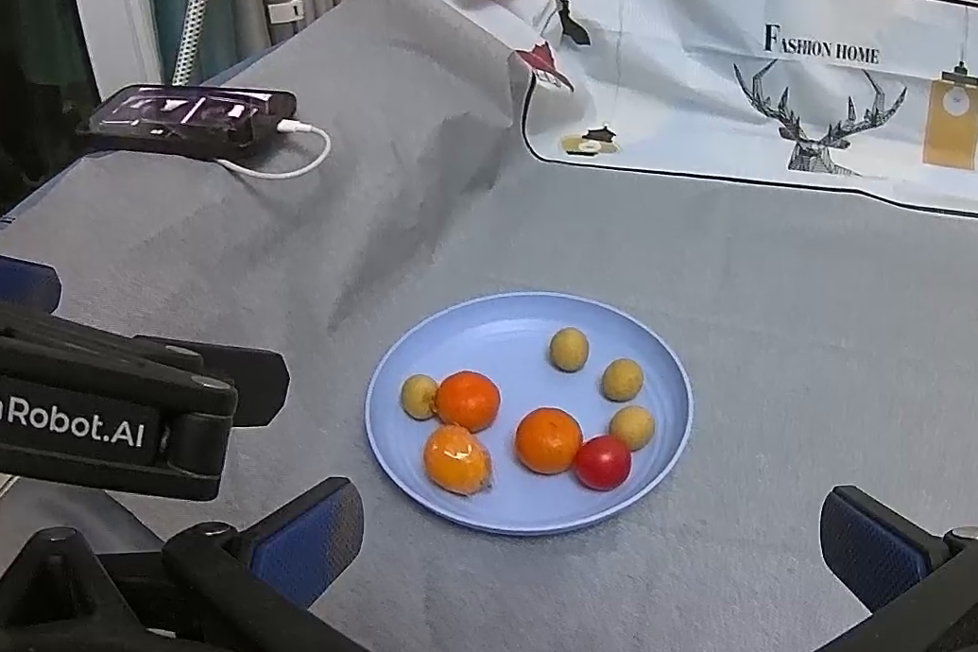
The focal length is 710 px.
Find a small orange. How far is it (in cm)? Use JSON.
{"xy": [454, 456], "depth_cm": 37.8}
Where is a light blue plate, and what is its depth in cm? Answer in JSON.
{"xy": [502, 337], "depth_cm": 48.6}
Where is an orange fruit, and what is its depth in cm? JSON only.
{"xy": [549, 436], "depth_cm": 39.2}
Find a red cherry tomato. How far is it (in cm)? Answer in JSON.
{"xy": [601, 465], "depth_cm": 38.4}
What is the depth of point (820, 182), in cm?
67.2
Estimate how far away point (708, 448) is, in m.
0.430
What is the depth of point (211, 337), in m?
0.362
